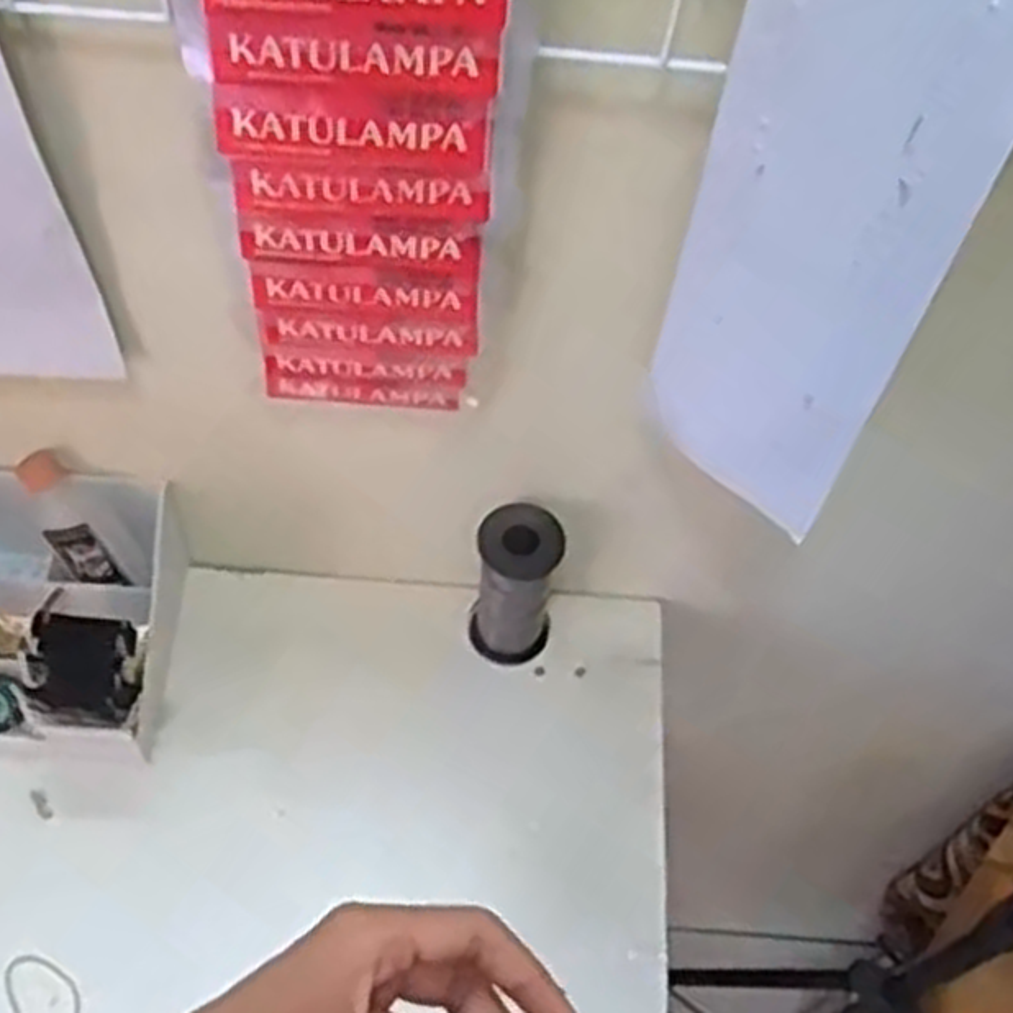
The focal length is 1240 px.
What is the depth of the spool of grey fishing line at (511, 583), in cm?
75.1
